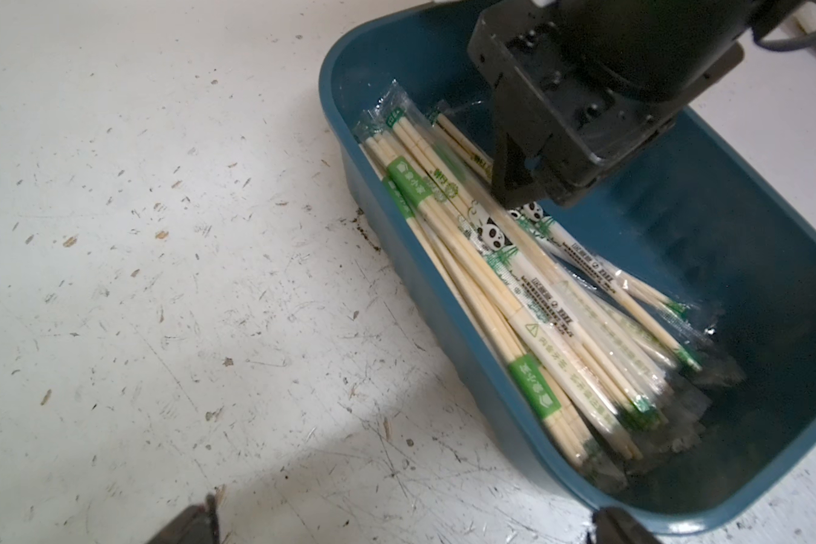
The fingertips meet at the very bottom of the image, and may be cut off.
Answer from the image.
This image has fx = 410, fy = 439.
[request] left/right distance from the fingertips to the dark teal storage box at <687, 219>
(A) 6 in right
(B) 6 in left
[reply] (A) 6 in right
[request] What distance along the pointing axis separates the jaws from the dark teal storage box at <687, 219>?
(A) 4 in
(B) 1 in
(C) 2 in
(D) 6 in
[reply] (D) 6 in
